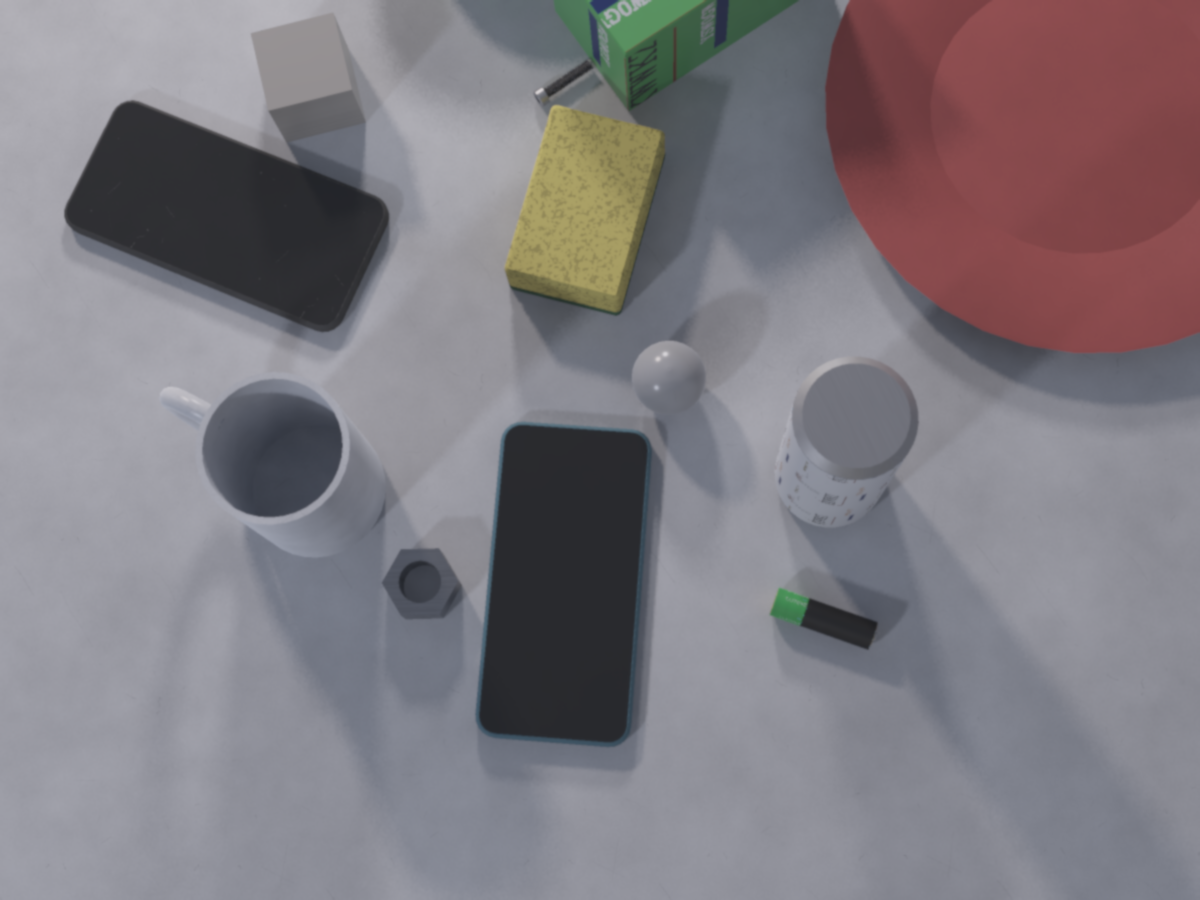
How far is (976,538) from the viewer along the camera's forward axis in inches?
34.02

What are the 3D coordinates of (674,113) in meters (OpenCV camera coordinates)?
(0.038, -0.173, 0.914)

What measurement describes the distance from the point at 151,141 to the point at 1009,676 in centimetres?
50.6

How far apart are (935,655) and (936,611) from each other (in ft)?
0.069

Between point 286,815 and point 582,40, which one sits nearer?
point 286,815

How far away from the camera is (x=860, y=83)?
89.9 cm

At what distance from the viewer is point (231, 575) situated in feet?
2.870

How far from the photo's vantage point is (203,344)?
89.9 cm

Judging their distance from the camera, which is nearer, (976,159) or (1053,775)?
(1053,775)

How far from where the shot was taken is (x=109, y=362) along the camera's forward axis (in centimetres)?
89.9

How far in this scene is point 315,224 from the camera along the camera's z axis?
901 millimetres

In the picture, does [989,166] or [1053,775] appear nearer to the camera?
[1053,775]

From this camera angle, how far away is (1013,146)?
0.899m

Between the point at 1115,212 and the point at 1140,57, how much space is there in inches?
3.32

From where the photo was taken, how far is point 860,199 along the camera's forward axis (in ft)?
2.903

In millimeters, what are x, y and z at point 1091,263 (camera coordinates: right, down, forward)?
(244, -93, 884)

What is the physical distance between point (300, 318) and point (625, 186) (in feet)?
0.575
